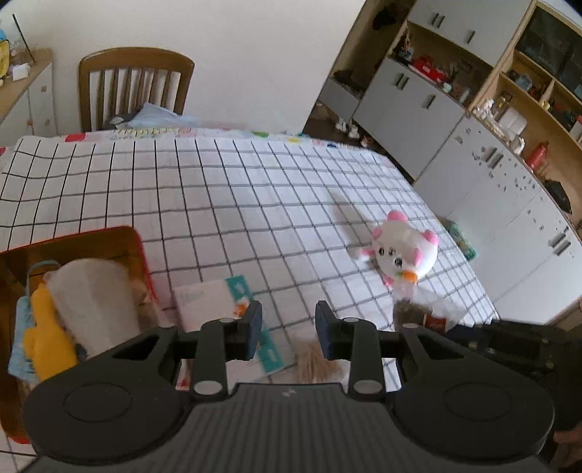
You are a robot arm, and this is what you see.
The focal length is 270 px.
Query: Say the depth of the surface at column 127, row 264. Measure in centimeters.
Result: ~26.8 centimeters.
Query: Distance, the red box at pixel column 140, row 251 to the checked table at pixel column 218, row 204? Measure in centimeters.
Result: ~17.2 centimeters.
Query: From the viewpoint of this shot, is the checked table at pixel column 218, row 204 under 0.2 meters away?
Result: No.
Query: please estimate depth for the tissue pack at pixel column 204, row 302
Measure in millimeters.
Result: ~267 millimeters.
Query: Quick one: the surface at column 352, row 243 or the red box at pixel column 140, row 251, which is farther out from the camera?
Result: The surface at column 352, row 243.
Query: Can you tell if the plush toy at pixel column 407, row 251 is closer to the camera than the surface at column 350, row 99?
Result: Yes.
